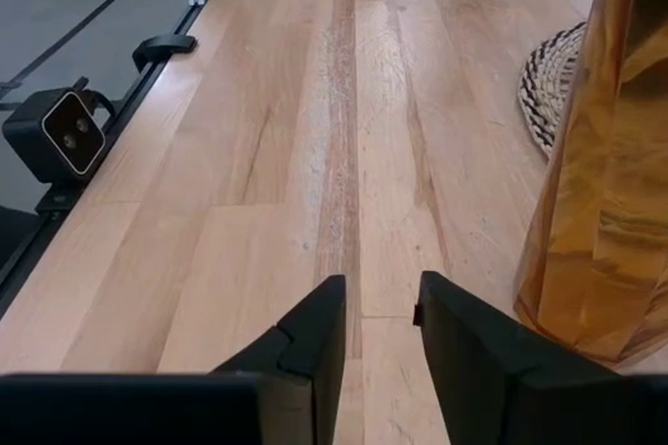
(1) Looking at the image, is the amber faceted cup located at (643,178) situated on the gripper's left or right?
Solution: Right.
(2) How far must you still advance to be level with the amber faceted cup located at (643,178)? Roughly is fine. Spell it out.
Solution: Twenty millimetres.
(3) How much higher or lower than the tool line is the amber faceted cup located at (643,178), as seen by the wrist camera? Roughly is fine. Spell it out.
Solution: Up: twenty-five millimetres.
